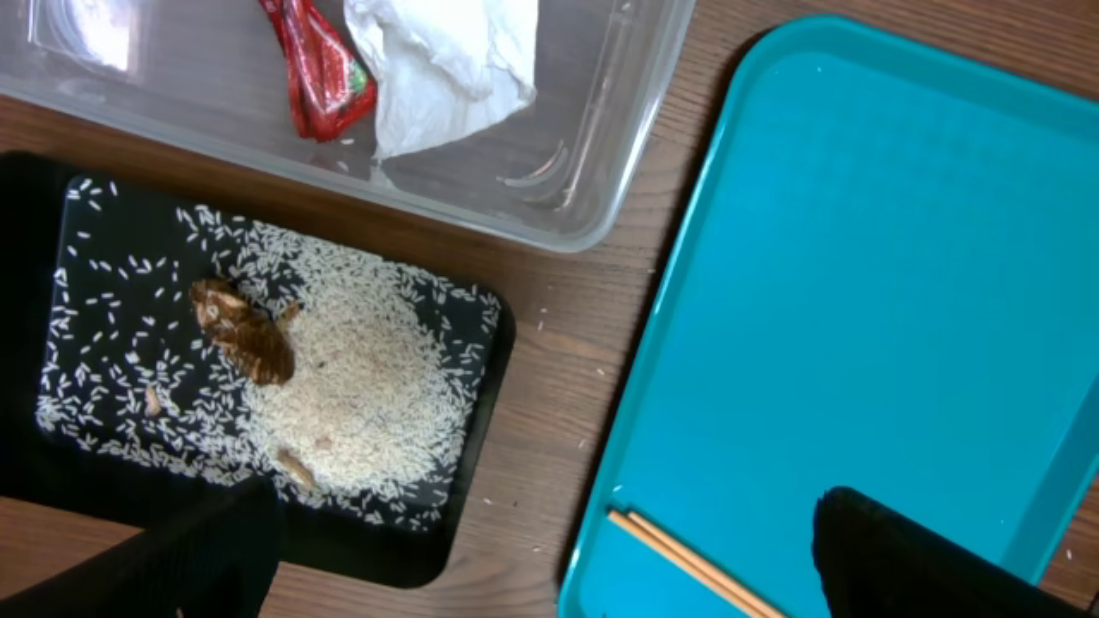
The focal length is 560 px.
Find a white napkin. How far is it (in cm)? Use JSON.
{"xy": [449, 48], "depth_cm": 26.4}
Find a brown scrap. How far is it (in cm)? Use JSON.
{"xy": [249, 337], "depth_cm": 30.5}
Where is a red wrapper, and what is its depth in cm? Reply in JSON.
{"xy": [333, 88], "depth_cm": 27.6}
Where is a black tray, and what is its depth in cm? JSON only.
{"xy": [71, 479], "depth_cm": 33.0}
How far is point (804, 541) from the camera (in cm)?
36.7
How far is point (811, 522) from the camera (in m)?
0.36
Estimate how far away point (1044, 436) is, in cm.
35.7
